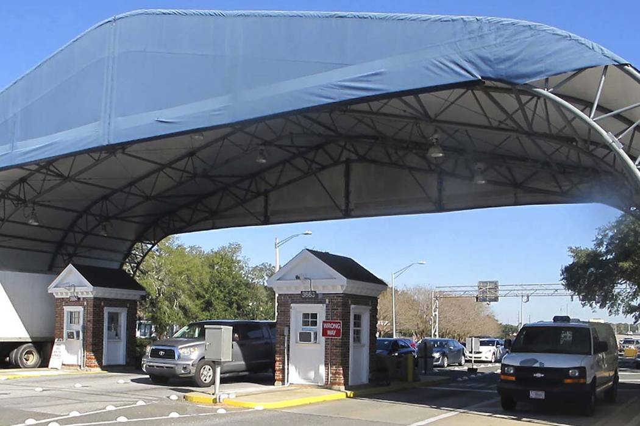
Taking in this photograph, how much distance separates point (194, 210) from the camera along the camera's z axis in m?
32.3

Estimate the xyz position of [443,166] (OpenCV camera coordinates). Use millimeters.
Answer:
(4348, -1632, 25172)

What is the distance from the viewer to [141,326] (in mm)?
51000

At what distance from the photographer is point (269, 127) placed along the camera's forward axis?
74.6 feet

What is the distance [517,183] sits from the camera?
78.9ft

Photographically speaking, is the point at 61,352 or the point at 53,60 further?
the point at 61,352

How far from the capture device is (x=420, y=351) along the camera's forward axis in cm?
2691

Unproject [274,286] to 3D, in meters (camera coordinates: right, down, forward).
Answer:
(-1.29, 2.10, 20.33)

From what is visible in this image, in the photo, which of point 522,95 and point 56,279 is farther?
point 56,279

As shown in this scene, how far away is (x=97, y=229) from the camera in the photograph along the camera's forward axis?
1266 inches

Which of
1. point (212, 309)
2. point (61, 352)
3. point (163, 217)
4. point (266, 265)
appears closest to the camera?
point (61, 352)

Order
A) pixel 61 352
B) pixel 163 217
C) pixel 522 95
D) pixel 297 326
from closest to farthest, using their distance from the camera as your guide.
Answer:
pixel 522 95, pixel 297 326, pixel 61 352, pixel 163 217

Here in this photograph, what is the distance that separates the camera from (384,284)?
69.3ft

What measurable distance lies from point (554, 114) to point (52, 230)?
2271cm

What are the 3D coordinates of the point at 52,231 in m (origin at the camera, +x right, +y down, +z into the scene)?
(-11.75, 0.80, 31.41)

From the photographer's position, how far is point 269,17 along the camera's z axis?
1582 cm

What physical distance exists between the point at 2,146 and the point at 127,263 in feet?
52.9

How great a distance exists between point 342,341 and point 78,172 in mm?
11744

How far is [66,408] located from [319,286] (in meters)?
7.32

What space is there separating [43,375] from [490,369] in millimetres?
19870

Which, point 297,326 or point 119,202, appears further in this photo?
point 119,202

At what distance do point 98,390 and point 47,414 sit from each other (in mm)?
4950

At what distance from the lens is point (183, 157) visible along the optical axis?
2480 centimetres
